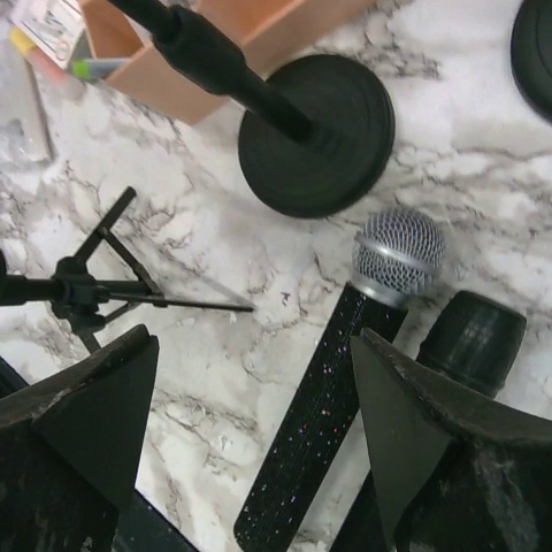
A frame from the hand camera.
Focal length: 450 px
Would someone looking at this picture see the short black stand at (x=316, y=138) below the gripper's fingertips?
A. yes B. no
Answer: B
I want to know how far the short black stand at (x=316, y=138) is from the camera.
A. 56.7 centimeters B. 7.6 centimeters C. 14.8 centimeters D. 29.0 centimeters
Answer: D
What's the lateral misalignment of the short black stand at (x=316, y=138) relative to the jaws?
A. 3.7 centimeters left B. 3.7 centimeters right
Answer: B
